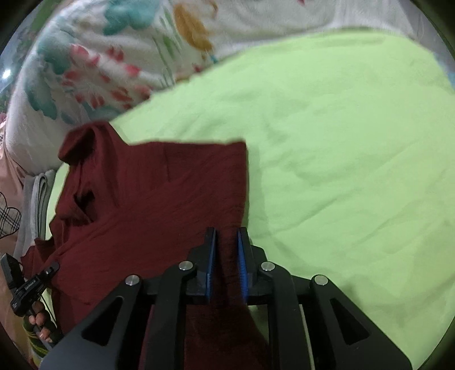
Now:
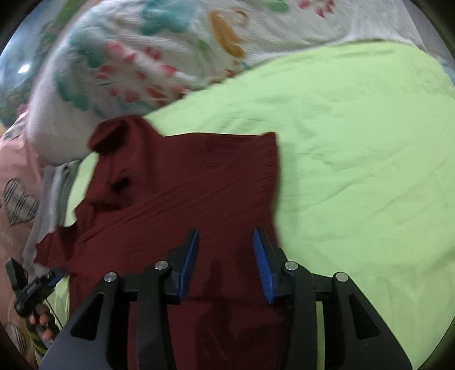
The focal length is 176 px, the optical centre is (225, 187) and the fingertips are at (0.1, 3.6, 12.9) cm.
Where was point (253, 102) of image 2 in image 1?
[219, 100]
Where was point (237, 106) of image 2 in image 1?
[200, 105]
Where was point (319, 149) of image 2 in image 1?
[292, 155]
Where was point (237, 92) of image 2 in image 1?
[202, 90]
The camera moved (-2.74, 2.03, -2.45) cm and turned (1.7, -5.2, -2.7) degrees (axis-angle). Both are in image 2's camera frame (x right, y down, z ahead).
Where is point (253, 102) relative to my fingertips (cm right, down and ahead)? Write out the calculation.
Match in image 1: (219, 100)
Lens distortion: too large to triangulate
Depth by eye ≈ 23.5 cm
Right of the camera ≈ 4.2 cm
Down from the camera ≈ -12.6 cm
Offset = (right, down, depth) - fingertips = (4.2, -12.6, 23.5) - (0.1, 3.6, 12.9) = (4.1, -16.2, 10.6) cm
Would closing now pinch that exact spot? no
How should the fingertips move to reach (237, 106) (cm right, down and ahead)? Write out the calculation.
Match in image 1: (200, 105)
Lens distortion: too large to triangulate
Depth by eye ≈ 24.7 cm
Right of the camera ≈ 1.8 cm
Down from the camera ≈ -12.5 cm
Offset = (right, down, depth) - fingertips = (1.8, -12.5, 24.7) - (0.1, 3.6, 12.9) = (1.7, -16.1, 11.8) cm
Would closing now pinch that exact spot? no
